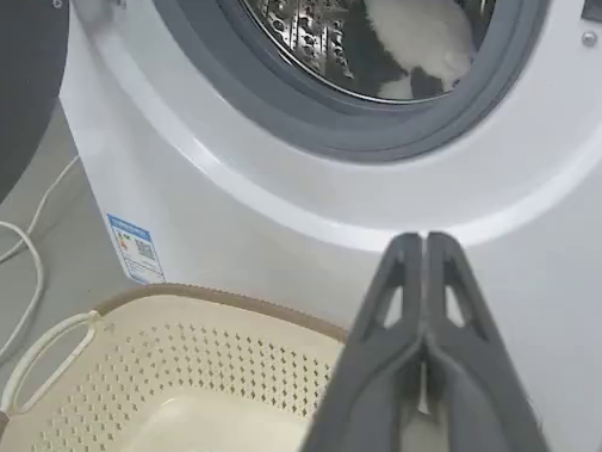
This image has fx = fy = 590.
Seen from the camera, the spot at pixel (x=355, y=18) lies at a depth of 65 centimetres.
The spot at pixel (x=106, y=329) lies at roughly 62 centimetres from the camera.
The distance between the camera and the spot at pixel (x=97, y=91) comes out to 61 centimetres.
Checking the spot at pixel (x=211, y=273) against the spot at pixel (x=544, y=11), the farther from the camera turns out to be the spot at pixel (x=211, y=273).
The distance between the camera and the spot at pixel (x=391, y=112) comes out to 49 centimetres.
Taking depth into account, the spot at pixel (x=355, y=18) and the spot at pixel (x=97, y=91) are 28 centimetres apart.
